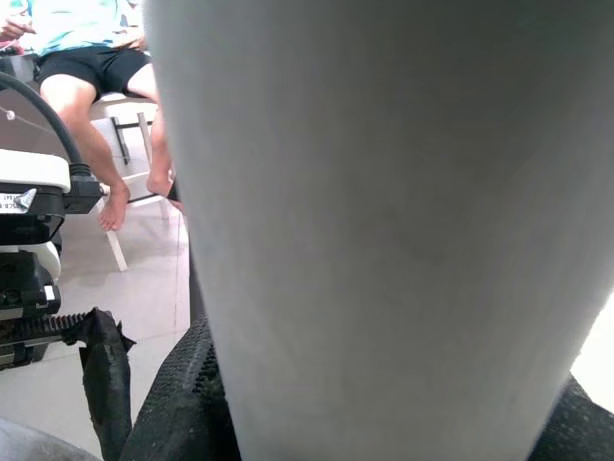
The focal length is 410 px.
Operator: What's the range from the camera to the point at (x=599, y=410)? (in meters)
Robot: about 0.070 m
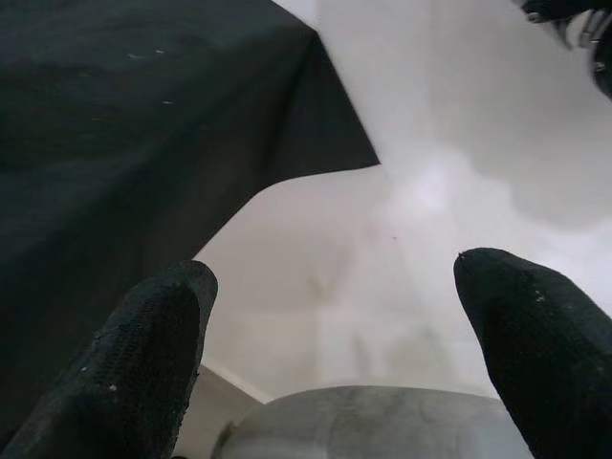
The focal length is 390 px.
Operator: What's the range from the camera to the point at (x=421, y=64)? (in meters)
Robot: about 0.305 m
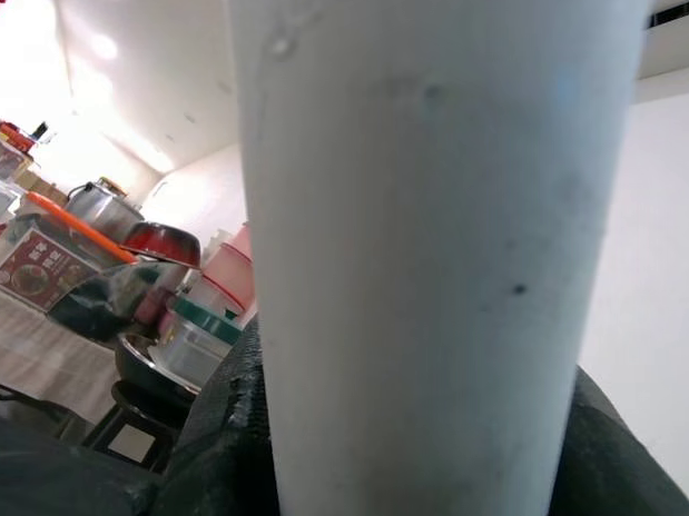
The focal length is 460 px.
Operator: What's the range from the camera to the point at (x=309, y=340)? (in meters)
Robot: about 0.062 m
